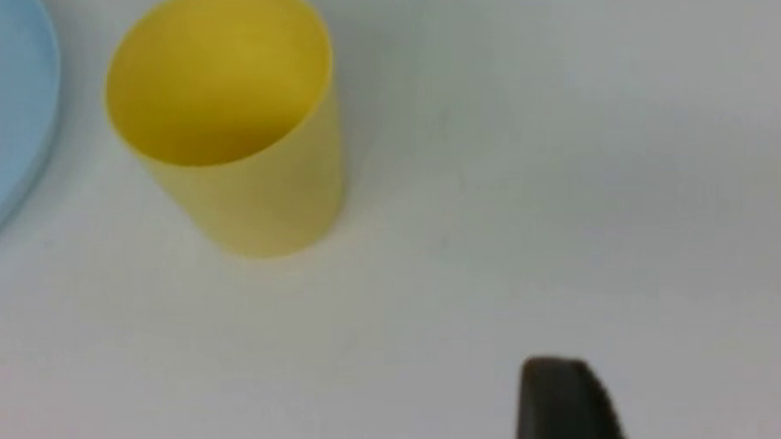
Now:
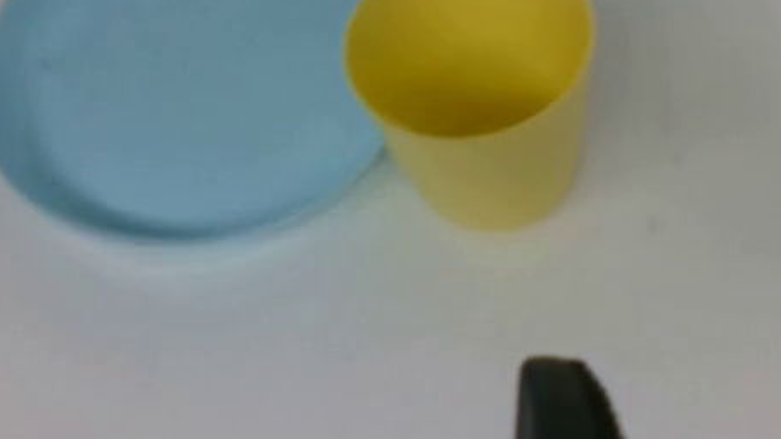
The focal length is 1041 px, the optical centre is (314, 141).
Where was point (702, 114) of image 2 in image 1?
[471, 131]
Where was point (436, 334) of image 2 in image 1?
[237, 359]
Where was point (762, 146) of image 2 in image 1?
[525, 156]
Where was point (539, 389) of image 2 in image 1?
on the gripper
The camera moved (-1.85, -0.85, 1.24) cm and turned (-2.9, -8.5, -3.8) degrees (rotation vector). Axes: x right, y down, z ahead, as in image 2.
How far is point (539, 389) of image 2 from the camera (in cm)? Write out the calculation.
In image 1: it moves with the camera, so can't triangulate
Depth ≈ 10.4 cm
